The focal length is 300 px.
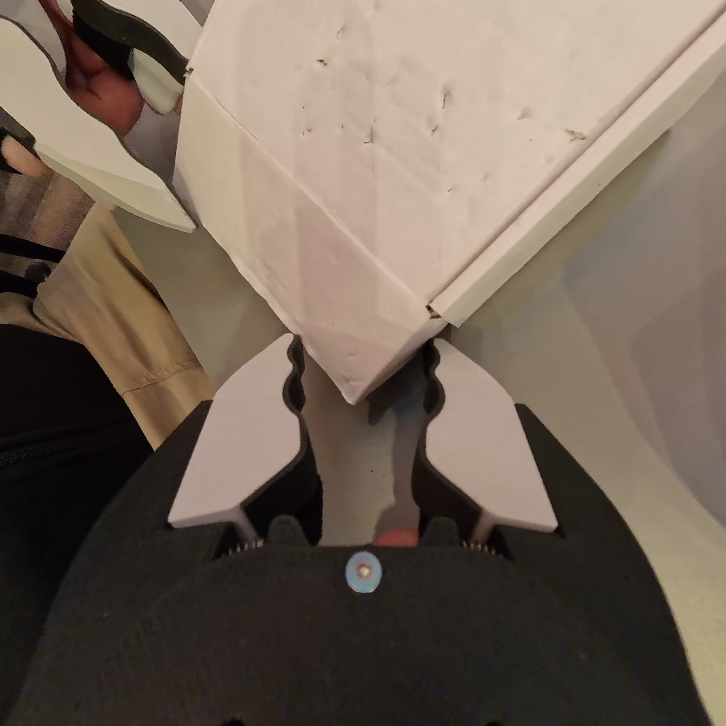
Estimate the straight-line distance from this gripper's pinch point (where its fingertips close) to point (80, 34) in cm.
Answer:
19.7

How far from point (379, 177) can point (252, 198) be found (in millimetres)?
59

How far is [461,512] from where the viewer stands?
0.07m

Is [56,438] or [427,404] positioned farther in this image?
[56,438]

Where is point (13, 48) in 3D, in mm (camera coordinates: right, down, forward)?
(-126, -114, 110)

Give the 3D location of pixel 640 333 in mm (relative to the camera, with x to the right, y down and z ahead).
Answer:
(105, -11, 116)

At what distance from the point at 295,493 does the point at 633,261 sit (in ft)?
0.47

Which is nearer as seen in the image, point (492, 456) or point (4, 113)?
point (492, 456)

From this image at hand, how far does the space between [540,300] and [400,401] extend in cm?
7.6

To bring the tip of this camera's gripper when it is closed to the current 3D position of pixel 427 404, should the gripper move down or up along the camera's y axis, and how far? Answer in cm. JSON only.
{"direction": "down", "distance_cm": 2.5}

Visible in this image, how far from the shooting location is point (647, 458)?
0.12m

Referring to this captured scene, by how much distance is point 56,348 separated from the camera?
231mm

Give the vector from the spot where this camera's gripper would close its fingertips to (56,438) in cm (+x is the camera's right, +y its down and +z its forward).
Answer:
(-18.2, 5.5, 3.7)

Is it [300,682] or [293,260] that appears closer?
[300,682]

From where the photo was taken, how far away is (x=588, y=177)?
0.08 meters

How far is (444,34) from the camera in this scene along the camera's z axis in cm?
8.7

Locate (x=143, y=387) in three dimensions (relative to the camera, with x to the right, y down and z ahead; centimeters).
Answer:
(-16.6, 1.8, 23.1)

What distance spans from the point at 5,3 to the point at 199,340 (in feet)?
0.52

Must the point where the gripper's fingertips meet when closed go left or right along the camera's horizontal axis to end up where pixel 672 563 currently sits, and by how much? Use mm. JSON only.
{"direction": "right", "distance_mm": 114}

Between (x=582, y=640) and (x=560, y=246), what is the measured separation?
130 mm

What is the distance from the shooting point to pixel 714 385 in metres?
0.11

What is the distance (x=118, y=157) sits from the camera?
4.99 inches

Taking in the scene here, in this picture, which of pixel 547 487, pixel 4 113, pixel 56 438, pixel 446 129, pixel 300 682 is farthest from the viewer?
pixel 56 438

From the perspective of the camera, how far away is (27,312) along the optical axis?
0.29 meters

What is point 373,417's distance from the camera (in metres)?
0.16

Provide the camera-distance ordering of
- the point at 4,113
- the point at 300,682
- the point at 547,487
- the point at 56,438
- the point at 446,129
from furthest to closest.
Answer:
the point at 56,438 → the point at 4,113 → the point at 446,129 → the point at 547,487 → the point at 300,682

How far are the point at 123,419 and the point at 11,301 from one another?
212mm
